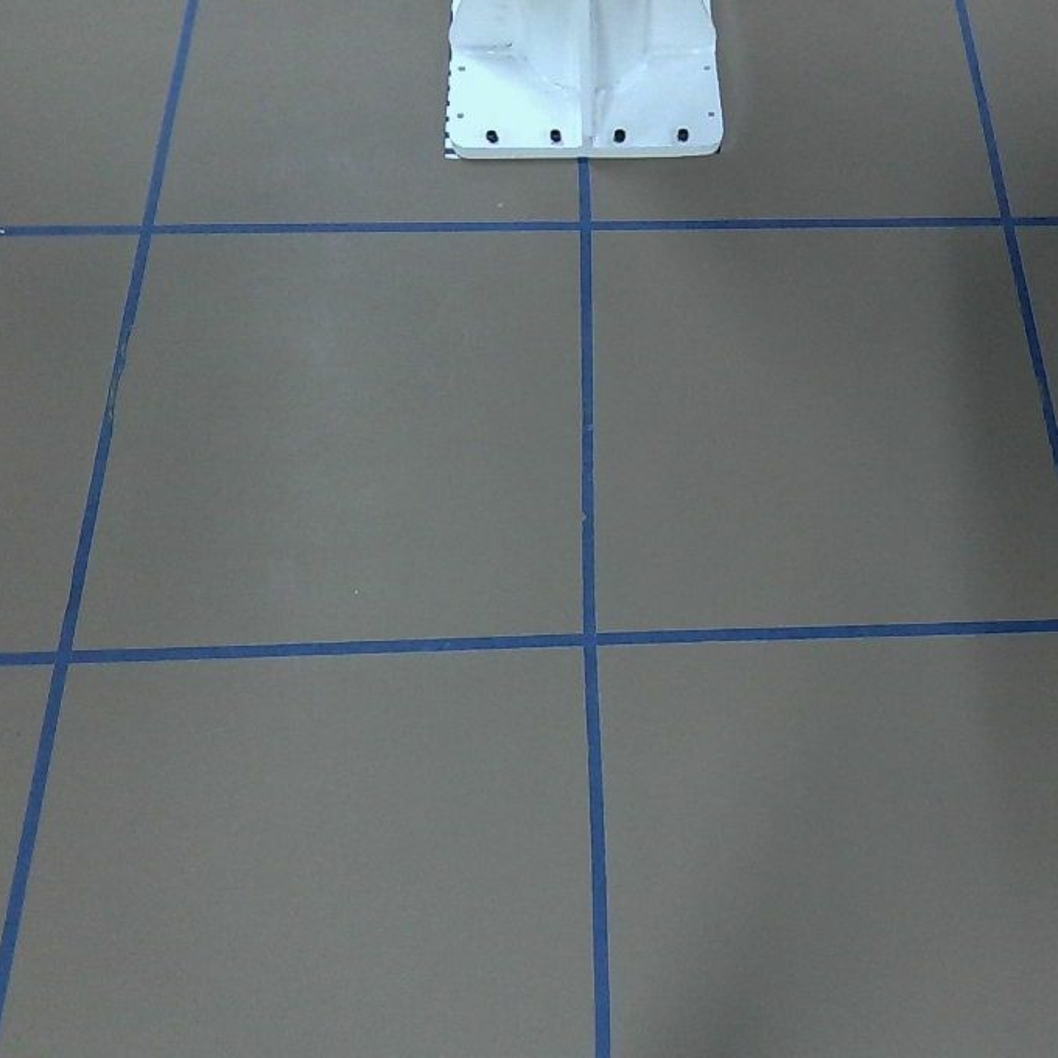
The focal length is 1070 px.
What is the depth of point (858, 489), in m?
0.894
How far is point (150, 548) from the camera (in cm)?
84.5
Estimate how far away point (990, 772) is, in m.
0.806
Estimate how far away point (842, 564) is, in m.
0.869
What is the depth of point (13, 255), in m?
0.955
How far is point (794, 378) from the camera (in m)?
0.934
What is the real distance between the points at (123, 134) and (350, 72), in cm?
22.0
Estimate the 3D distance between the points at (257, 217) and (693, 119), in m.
0.416
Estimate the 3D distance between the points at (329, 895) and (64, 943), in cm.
17.6
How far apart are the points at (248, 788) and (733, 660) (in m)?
0.368
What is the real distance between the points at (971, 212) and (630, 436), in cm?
40.6
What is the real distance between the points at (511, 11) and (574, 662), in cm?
62.1
